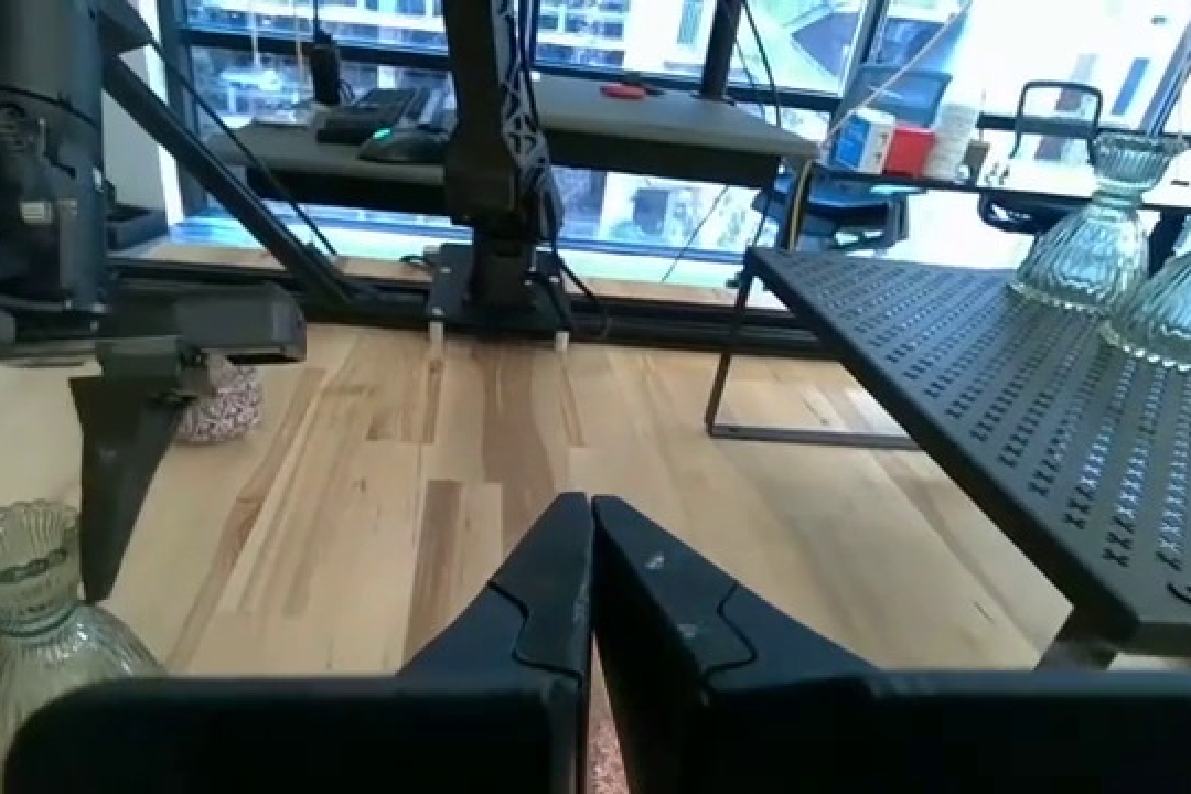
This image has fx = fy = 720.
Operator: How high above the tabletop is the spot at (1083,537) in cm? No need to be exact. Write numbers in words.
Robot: fourteen centimetres
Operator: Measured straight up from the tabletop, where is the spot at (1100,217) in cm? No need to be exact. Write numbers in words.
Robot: nineteen centimetres
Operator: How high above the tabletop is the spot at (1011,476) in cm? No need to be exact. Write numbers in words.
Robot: fourteen centimetres
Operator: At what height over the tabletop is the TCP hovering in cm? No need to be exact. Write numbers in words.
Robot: eighteen centimetres
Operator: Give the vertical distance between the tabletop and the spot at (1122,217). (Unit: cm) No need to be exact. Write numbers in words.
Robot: nineteen centimetres
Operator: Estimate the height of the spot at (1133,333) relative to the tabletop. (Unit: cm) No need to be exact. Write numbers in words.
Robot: fourteen centimetres
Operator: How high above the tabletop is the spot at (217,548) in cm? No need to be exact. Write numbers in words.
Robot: zero centimetres
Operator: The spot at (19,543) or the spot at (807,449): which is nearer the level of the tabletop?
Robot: the spot at (807,449)
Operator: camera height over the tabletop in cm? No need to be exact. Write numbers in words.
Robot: twenty-five centimetres
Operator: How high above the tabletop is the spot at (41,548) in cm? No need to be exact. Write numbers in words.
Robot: nine centimetres
